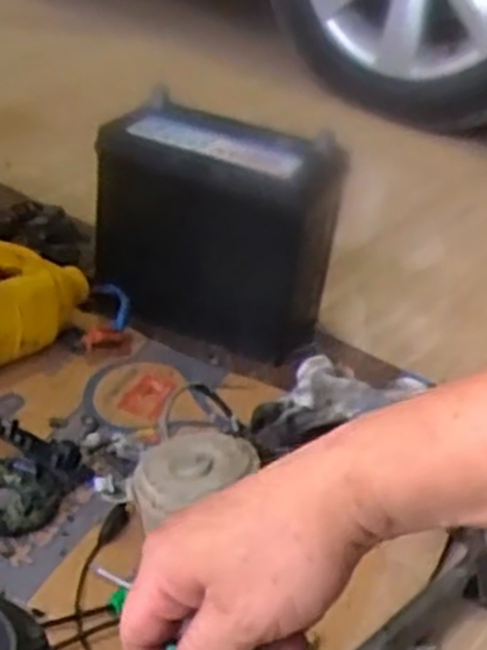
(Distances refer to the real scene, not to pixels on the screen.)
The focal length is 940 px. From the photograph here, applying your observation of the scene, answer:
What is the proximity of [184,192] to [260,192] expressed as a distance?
3.59 inches

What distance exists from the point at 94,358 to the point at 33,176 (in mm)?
456

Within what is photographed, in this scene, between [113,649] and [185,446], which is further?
[185,446]

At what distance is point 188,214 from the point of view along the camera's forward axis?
0.985 meters

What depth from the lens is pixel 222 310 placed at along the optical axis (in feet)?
3.404

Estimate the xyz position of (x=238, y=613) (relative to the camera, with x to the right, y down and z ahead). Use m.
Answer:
(-0.002, 0.110, 0.349)

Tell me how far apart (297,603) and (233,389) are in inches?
23.31

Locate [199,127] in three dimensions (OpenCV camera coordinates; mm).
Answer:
(-46, -197, 984)

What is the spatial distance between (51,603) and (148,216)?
435 millimetres

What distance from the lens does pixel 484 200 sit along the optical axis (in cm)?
148.4

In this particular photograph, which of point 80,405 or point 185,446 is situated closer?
point 185,446

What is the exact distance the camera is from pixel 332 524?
351mm

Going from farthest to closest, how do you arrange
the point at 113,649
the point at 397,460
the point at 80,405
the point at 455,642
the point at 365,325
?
1. the point at 365,325
2. the point at 80,405
3. the point at 455,642
4. the point at 113,649
5. the point at 397,460

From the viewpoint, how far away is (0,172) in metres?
1.313

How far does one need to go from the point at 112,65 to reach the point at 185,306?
0.812 metres

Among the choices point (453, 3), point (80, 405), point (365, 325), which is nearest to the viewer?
point (80, 405)

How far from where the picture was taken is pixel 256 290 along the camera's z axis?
3.410ft

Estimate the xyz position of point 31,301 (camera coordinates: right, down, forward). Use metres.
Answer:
(-0.195, -0.022, 0.870)

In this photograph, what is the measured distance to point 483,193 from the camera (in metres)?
1.504

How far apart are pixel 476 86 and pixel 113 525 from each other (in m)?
1.143

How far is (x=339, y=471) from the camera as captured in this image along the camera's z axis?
353 millimetres

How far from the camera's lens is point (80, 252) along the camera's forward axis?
1116 millimetres
